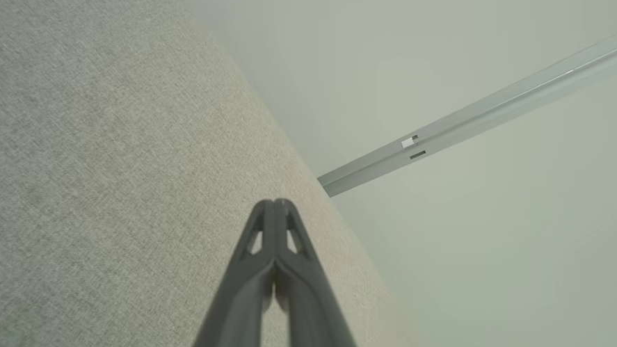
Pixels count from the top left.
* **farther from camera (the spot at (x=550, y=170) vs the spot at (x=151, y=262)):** The spot at (x=550, y=170)
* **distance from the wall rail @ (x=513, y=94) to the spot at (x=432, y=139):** 16 cm
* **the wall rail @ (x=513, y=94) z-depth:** 70 cm
